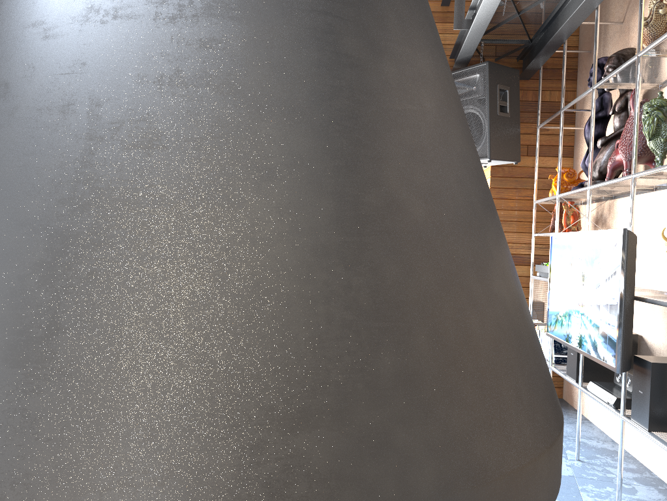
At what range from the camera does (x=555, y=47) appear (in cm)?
391

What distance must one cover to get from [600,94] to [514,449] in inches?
141

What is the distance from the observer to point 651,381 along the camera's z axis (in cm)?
250

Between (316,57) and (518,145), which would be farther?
(518,145)

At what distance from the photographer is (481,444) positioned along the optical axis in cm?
62

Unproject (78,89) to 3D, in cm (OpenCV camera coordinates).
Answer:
(-27, -17, 62)

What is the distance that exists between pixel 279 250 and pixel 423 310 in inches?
6.8

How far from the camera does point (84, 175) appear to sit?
0.58 metres

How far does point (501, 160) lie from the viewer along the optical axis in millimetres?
4163

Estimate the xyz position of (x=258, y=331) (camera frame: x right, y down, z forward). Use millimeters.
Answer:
(-71, 78, 547)

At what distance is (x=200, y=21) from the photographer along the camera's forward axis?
2.12ft

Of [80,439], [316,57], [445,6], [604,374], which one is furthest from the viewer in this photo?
[445,6]

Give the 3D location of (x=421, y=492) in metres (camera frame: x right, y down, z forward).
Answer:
(0.09, 0.23, 0.56)

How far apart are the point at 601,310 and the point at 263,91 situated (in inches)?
100

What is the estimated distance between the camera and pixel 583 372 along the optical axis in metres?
3.30

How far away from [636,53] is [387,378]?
3195mm

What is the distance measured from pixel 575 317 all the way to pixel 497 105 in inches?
67.6

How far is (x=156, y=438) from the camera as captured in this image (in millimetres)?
500

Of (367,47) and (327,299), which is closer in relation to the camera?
(327,299)

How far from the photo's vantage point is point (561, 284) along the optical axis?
11.0 ft

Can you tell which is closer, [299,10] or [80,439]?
[80,439]

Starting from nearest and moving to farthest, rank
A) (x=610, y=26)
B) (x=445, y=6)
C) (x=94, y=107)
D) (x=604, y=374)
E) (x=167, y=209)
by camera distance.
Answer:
(x=167, y=209) → (x=94, y=107) → (x=604, y=374) → (x=610, y=26) → (x=445, y=6)

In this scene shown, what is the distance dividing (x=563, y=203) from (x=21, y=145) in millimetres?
3839
